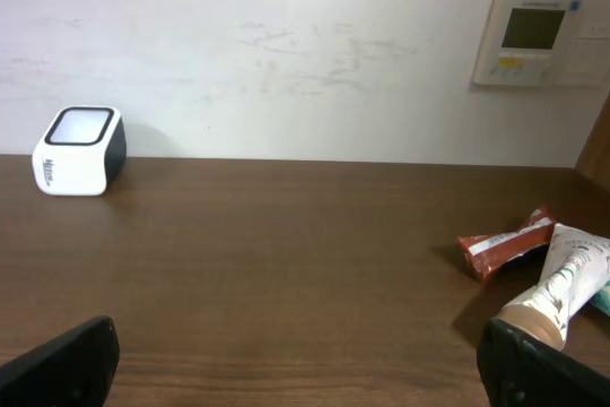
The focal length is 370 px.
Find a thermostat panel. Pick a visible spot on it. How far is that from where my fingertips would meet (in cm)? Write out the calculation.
Where the fingertips would meet: pixel (295, 336), depth ≈ 9.5 cm
Thermostat panel: pixel (543, 41), depth ≈ 53.8 cm
Ahead = object depth - fingertip depth = 53.8 - 9.5 = 44.3 cm
Right of the fingertips ≈ 36.8 cm
Down from the fingertips ≈ -27.3 cm
Total distance = √(ahead² + right² + down²) = √(44.3² + 36.8² + (-27.3)²) = 63.7 cm
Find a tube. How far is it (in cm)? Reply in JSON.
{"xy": [565, 282], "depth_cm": 30.6}
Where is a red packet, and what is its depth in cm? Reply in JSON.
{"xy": [507, 244], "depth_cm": 38.5}
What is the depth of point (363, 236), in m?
0.44
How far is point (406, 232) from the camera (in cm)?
45.0
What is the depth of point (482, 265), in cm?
36.7
